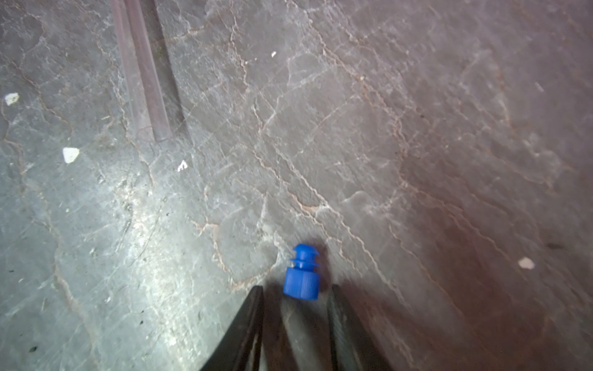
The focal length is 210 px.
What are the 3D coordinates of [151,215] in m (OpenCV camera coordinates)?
(-0.072, 0.015, 0.105)

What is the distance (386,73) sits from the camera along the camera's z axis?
0.409 ft

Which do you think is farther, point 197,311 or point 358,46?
point 358,46

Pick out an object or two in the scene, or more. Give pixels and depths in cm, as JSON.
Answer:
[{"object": "blue stopper", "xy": [301, 276], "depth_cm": 8.8}]

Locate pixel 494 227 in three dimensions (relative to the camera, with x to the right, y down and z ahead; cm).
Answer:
(10.5, 2.2, 10.9)

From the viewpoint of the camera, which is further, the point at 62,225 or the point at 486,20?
the point at 486,20

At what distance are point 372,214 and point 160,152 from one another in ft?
0.383

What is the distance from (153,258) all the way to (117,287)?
0.019 metres

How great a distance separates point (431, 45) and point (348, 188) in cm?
10.2

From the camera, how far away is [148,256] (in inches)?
4.01

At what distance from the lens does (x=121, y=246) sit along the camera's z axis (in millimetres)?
102

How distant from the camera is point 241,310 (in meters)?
0.077

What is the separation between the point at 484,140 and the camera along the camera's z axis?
4.65 inches

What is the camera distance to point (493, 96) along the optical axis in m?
0.124

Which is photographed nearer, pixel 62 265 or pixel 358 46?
pixel 62 265

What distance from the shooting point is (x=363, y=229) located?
0.351ft

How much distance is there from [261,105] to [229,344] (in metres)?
0.103

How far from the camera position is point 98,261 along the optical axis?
0.330 feet
